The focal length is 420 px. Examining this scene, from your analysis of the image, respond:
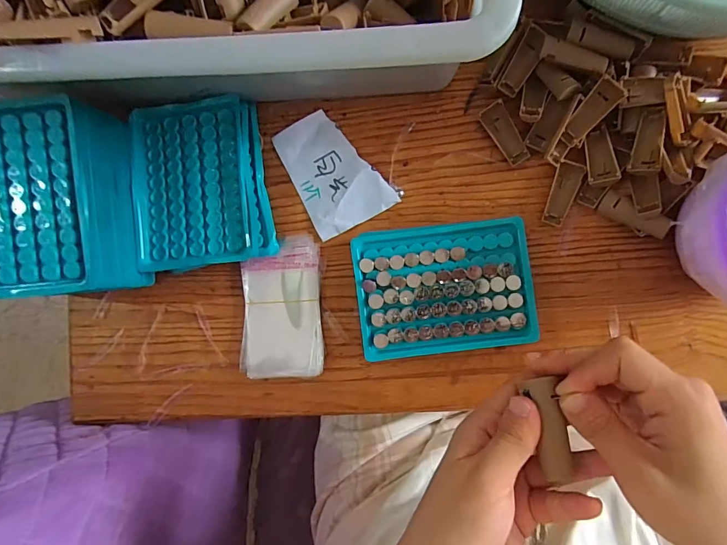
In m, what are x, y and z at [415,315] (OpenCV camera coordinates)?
(0.040, 0.033, 0.313)

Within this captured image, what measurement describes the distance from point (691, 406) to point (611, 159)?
19.5cm

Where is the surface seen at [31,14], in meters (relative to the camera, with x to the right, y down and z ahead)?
(-0.180, -0.141, 0.249)

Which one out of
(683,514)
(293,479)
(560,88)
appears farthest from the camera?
(293,479)

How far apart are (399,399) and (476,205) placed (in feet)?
0.555

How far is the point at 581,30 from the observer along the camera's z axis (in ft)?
0.930

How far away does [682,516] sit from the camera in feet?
0.539

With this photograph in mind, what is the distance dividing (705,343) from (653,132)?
16.5 centimetres

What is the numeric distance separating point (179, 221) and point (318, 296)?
12.4 centimetres

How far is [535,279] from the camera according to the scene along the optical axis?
317 mm

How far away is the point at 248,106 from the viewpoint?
0.345m

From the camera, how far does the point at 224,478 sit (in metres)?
0.420

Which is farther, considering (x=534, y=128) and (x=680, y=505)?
(x=534, y=128)

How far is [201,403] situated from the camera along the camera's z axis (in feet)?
1.204

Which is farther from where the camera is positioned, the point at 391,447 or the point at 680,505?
the point at 391,447

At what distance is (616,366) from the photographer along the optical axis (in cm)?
18.4

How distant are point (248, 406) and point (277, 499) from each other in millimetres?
170

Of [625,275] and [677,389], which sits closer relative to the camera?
[677,389]

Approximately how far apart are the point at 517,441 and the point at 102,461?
298 millimetres

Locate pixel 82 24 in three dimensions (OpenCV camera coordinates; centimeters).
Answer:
(-15.4, -13.7, 24.8)

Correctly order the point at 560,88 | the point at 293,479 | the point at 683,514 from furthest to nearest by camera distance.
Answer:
the point at 293,479 > the point at 560,88 > the point at 683,514

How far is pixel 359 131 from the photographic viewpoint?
1.136 ft

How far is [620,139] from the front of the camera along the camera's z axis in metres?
0.297
